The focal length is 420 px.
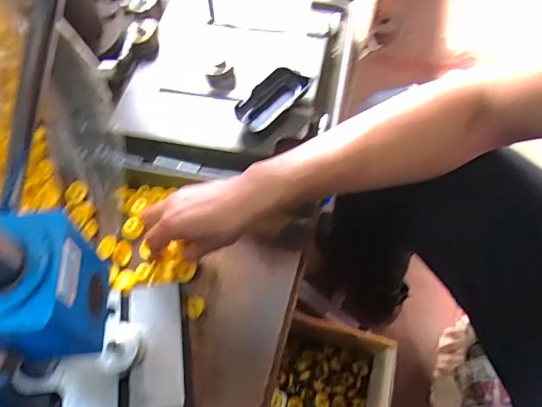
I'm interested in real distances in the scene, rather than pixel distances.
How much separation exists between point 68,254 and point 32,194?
353mm

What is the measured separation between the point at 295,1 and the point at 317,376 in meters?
1.11

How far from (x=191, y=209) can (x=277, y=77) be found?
0.755ft

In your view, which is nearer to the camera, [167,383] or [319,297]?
[167,383]

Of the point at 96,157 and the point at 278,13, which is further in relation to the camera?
the point at 278,13

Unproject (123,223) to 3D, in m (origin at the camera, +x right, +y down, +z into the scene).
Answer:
(-0.187, 0.026, 0.519)

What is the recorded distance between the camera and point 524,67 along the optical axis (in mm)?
1194

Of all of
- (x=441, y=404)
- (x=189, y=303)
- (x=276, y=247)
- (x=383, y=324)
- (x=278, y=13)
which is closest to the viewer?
(x=189, y=303)

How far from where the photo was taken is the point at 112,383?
0.40 meters

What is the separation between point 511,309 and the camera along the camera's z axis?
1.596 feet

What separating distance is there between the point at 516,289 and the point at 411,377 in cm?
44.0

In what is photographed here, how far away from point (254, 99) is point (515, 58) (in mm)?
1008

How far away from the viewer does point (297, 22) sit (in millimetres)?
1389

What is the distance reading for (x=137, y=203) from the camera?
0.52m

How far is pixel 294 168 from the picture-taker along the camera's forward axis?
1.345 ft

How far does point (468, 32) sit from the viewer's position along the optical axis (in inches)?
49.32

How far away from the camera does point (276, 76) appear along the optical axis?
0.54 meters

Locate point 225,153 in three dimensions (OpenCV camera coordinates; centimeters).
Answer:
(-5.5, -6.1, 50.2)

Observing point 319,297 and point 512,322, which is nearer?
point 512,322

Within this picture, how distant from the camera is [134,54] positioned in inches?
22.41

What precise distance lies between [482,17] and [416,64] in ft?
0.75

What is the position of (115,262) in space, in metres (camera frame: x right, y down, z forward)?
(-0.192, 0.073, 0.502)

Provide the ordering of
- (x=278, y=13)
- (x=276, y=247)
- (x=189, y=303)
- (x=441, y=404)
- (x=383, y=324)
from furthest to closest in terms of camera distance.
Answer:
1. (x=278, y=13)
2. (x=383, y=324)
3. (x=441, y=404)
4. (x=276, y=247)
5. (x=189, y=303)
